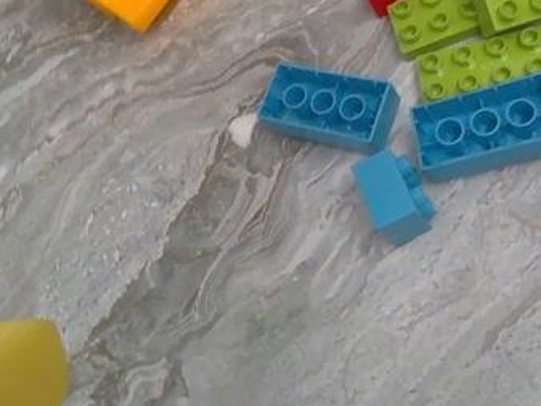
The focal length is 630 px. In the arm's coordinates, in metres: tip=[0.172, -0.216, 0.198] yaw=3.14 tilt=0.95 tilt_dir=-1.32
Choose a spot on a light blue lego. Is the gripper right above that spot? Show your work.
Light blue lego: at (398, 206)
Going straight down, the gripper lands at: (533, 401)
Offset right in the picture ≈ -0.042 m
Offset up in the picture ≈ 0.074 m
Picture right, in the arm's axes = (cos(yaw), sin(yaw)) = (cos(3.14), sin(3.14)) = (-1.000, 0.002)
Picture up, in the arm's axes = (-sin(yaw), cos(yaw)) = (-0.002, -1.000)
Move = offset right × picture right + offset up × picture up = -0.042 × (-1.000, 0.002) + 0.074 × (-0.002, -1.000) = (0.042, -0.074) m
New position = tip + move = (0.172, -0.216) + (0.042, -0.074) = (0.214, -0.290) m
Length of the move = √(0.042² + (-0.074)²) = 0.085 m
Lined up (within 0.02 m)? 0.085 ≥ 0.02, so no
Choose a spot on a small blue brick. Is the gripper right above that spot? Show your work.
Small blue brick: at (345, 111)
Going straight down, the gripper lands at: (533, 401)
Offset right in the picture ≈ -0.070 m
Offset up in the picture ≈ 0.128 m
Picture right, in the arm's axes = (cos(yaw), sin(yaw)) = (cos(3.14), sin(3.14)) = (-1.000, 0.002)
Picture up, in the arm's axes = (-sin(yaw), cos(yaw)) = (-0.002, -1.000)
Move = offset right × picture right + offset up × picture up = -0.070 × (-1.000, 0.002) + 0.128 × (-0.002, -1.000) = (0.070, -0.128) m
New position = tip + move = (0.172, -0.216) + (0.070, -0.128) = (0.242, -0.344) m
Length of the move = √(0.070² + (-0.128)²) = 0.146 m
Lined up (within 0.02 m)? 0.146 ≥ 0.02, so no
